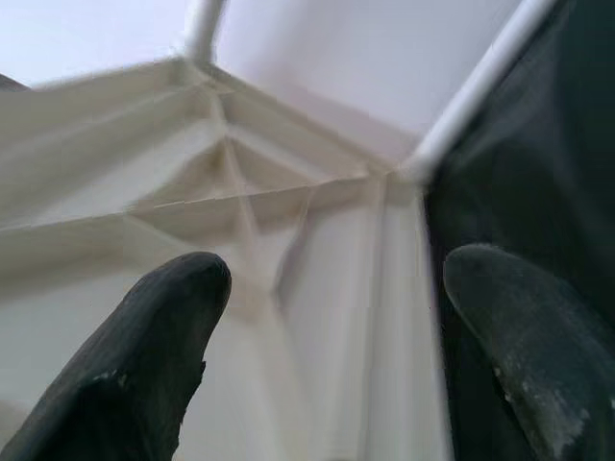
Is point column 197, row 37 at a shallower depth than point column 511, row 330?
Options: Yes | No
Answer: No
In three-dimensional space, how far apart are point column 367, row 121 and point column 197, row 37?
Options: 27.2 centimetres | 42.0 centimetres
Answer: 27.2 centimetres
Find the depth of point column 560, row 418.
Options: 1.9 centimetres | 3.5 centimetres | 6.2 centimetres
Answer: 6.2 centimetres
